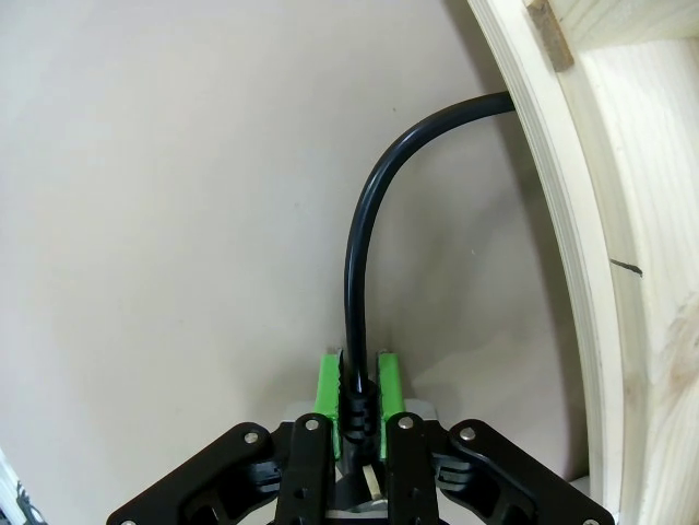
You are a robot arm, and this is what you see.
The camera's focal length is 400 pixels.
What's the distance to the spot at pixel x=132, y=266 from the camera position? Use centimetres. 16.7 cm.
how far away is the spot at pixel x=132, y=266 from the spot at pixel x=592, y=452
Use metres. 0.209 m.
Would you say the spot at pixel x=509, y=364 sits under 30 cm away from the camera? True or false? True.
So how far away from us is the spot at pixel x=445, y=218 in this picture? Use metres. 0.147 m.
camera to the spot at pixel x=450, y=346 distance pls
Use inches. 6.1 in.
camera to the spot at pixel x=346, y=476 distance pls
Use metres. 0.118 m.
